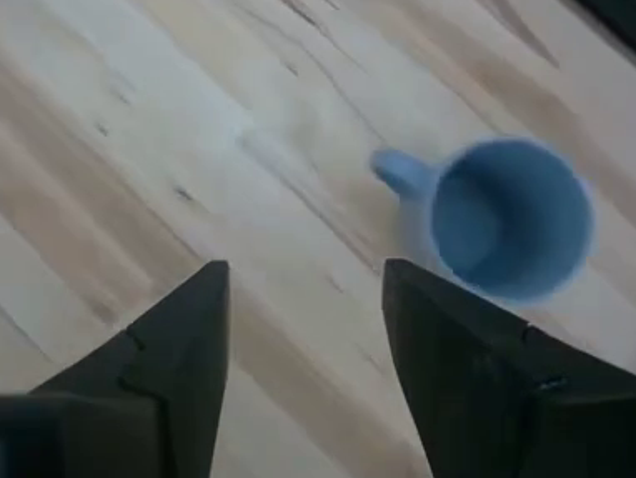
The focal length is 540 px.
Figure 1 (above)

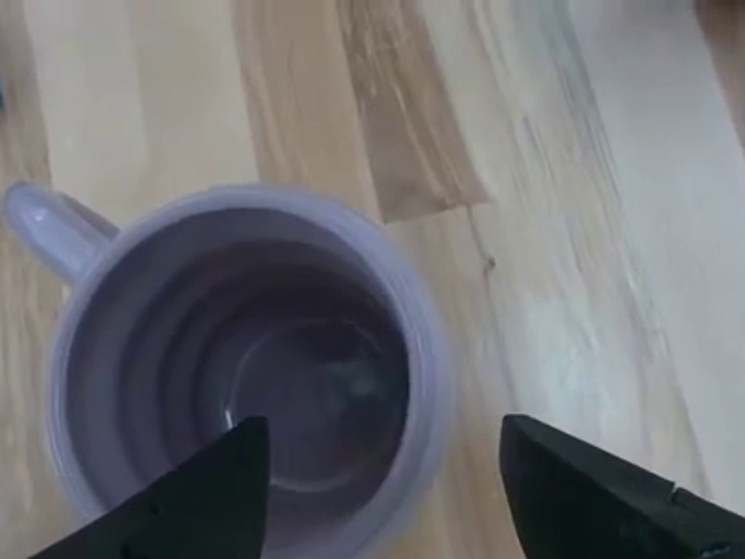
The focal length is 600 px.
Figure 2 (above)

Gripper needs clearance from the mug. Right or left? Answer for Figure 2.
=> Right.
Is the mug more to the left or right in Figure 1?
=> Right.
